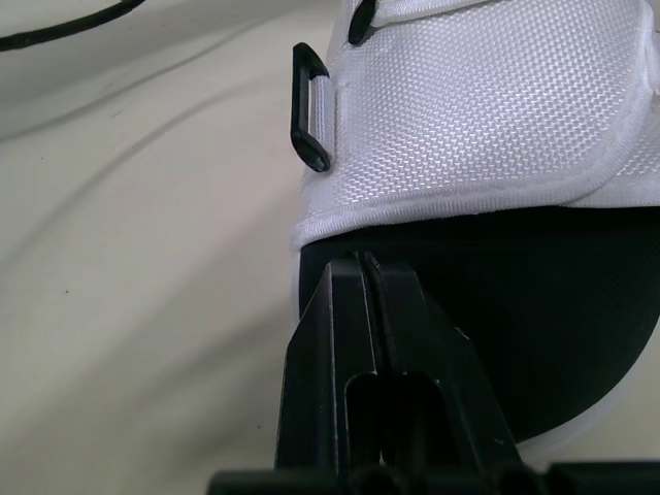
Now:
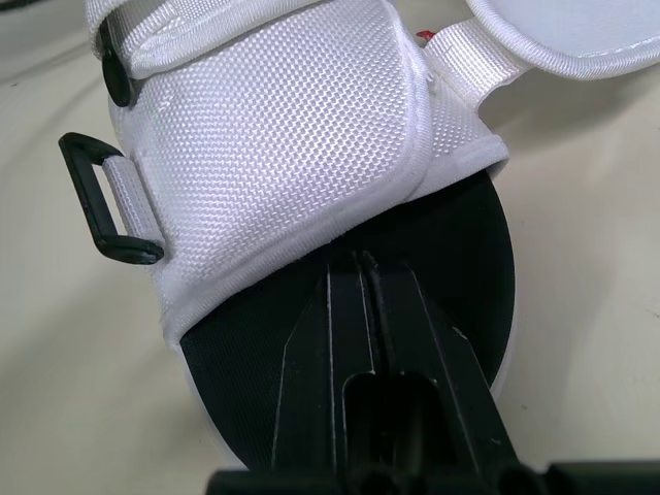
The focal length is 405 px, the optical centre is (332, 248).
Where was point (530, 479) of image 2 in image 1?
on the gripper
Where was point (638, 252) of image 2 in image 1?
out of view
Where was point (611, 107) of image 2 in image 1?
out of view
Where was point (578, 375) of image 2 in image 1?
out of view
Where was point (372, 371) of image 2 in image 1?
on the gripper
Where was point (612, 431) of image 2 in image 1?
out of view
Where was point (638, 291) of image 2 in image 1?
out of view
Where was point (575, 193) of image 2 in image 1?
out of view
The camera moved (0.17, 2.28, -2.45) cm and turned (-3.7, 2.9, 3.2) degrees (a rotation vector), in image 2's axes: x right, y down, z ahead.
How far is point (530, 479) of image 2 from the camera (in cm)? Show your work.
Same point in image 1: it moves with the camera, so can't triangulate
Depth by eye ~ 4.8 cm
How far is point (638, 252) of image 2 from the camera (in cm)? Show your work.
Same point in image 1: out of view, so can't triangulate
Depth by eye ~ 11.4 cm
